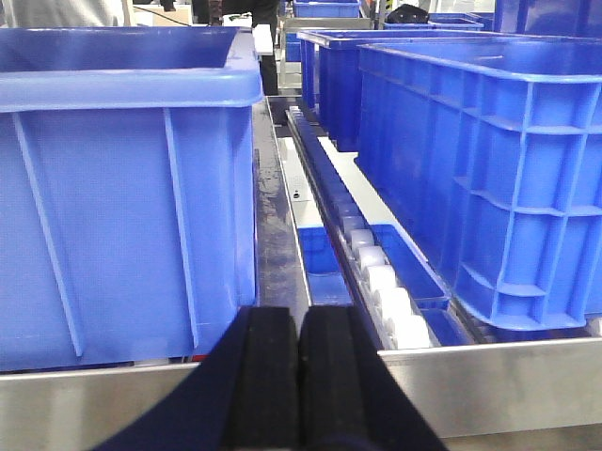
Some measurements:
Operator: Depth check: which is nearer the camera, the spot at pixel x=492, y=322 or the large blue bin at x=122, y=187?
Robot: The large blue bin at x=122, y=187, it seems.
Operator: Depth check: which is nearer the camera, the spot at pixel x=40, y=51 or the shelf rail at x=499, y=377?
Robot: The shelf rail at x=499, y=377, it seems.
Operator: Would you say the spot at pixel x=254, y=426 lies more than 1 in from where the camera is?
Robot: yes
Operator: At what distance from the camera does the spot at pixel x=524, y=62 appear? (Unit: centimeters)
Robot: I'd say 64.6 cm.
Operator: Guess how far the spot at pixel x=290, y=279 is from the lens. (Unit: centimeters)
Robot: The spot at pixel x=290, y=279 sits about 34.6 cm away.
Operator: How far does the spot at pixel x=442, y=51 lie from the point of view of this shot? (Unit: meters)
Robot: Close to 0.616 m.
